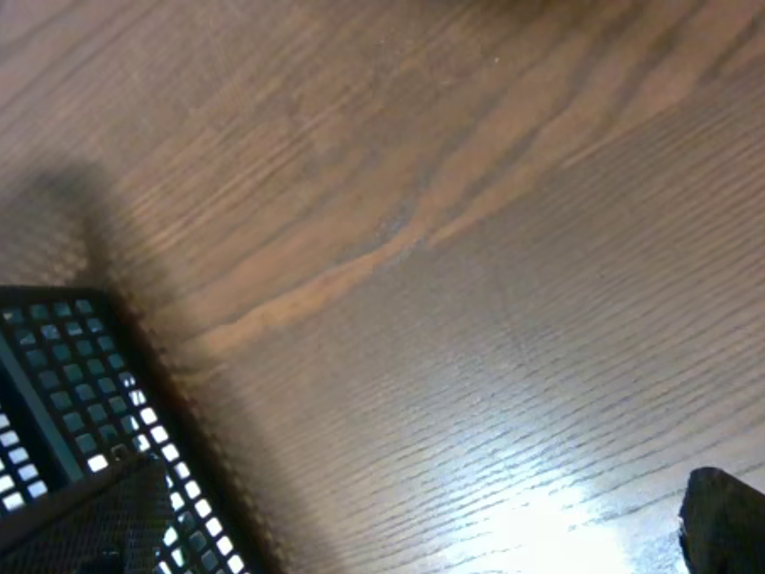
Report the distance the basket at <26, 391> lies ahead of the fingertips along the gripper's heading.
13.8 cm.
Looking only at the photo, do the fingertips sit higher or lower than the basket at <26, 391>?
Lower.
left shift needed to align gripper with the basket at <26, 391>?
Yep.
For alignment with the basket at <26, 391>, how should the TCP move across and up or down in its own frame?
Left: 18.3 cm; down: 7.1 cm.
